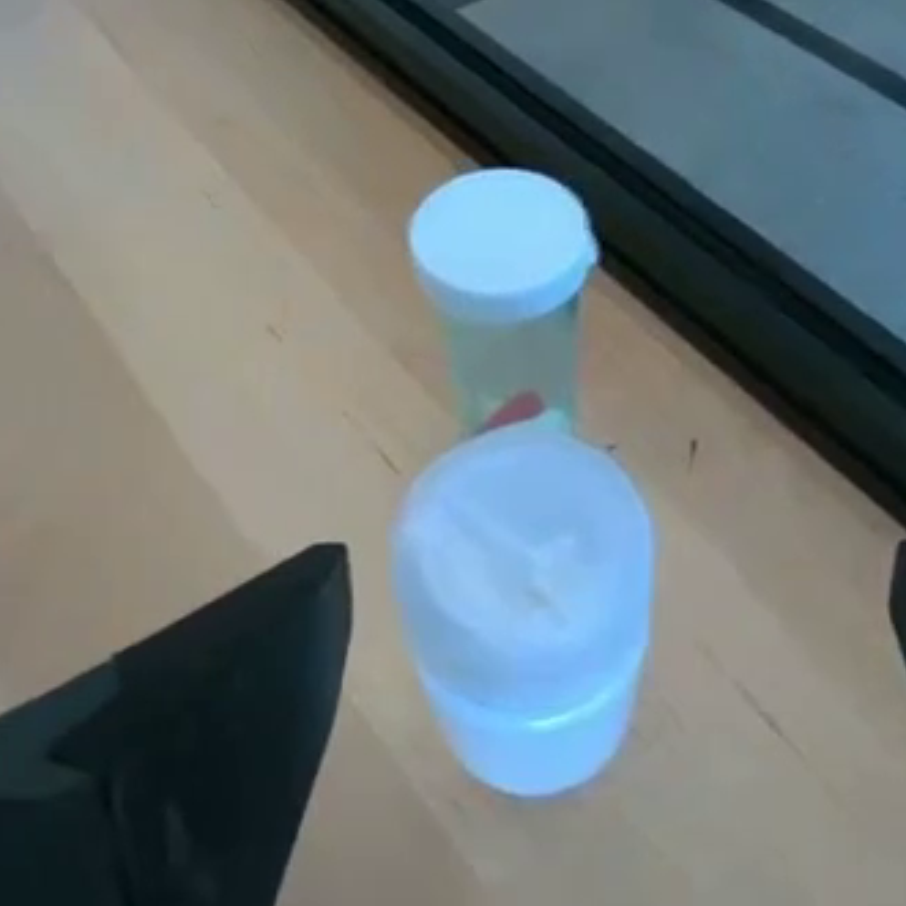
Q: width of the white cap at 502,244?
A: 1.0 inches B: 1.5 inches C: 2.3 inches
A: A: 1.0 inches
Q: What's the z-distance of the white cap at 502,244 from the camera?
A: 7.4 inches B: 10.9 inches C: 5.1 inches
A: C: 5.1 inches
